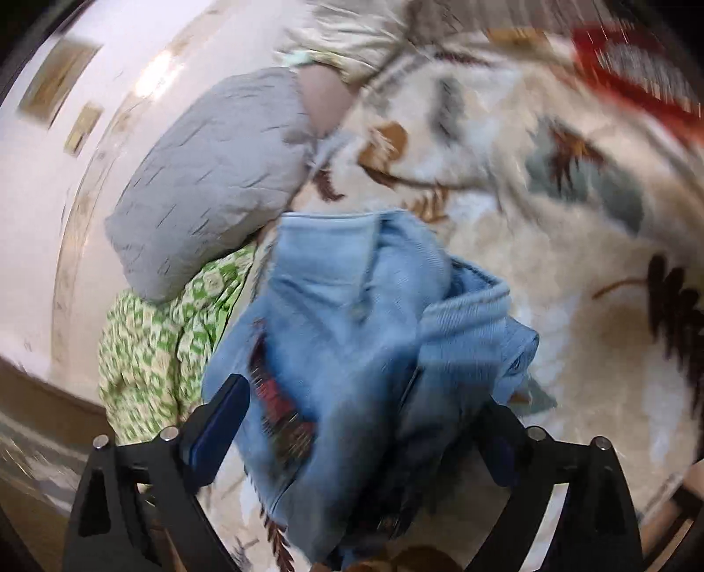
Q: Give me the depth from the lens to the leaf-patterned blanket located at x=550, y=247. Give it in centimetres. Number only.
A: 14.7
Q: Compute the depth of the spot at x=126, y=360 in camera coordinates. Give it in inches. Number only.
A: 19.7
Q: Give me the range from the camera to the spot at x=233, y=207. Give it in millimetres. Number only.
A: 425
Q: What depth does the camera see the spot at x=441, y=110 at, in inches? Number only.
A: 11.3
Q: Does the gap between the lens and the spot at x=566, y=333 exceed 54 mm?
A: yes
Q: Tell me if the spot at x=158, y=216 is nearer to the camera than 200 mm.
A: no
